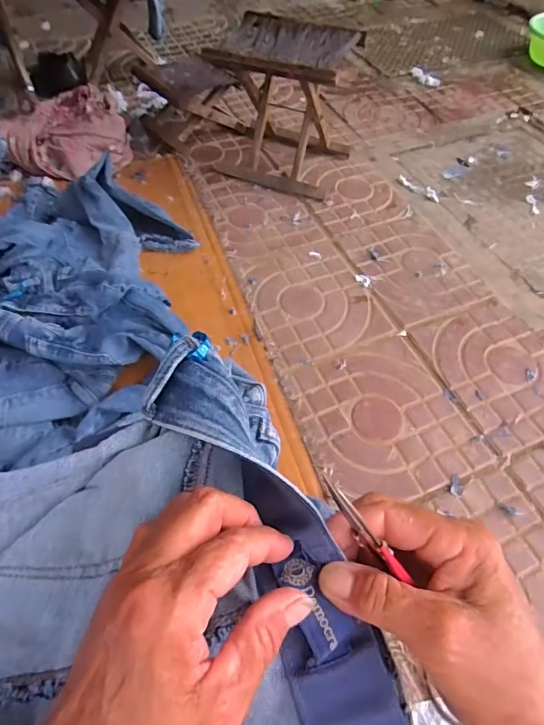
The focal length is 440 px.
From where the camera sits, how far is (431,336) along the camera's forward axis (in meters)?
0.962

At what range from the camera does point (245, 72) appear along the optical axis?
1136 mm

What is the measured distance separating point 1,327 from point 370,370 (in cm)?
69.6

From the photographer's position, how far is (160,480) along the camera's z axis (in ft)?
0.785

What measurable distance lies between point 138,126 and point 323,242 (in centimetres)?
89.5

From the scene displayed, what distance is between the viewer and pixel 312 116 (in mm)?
1219

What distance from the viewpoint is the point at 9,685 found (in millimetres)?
214

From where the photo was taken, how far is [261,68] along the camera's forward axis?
109.0 centimetres

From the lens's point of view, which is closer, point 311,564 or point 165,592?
point 165,592

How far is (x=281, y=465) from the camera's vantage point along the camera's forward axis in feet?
2.527

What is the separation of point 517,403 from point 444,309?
0.865ft

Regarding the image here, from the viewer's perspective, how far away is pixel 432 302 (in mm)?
1023

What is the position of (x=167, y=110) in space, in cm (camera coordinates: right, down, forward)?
(-36.2, -87.4, 155.4)

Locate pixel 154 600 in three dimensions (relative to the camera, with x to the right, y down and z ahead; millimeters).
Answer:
(-41, 82, 152)

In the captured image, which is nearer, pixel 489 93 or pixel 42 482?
pixel 42 482

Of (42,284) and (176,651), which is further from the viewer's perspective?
(42,284)

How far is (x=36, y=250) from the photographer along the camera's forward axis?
95.1 cm

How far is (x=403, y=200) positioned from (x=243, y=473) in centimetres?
120.9

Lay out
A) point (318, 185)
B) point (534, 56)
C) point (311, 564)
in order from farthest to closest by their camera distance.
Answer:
1. point (534, 56)
2. point (318, 185)
3. point (311, 564)

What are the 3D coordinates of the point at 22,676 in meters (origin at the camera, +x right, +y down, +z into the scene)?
(-0.123, 0.155, 0.218)

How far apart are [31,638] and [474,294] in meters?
1.053

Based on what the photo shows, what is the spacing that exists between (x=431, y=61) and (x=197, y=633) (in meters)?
2.405

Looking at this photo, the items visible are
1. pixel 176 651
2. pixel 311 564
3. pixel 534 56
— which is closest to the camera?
pixel 176 651
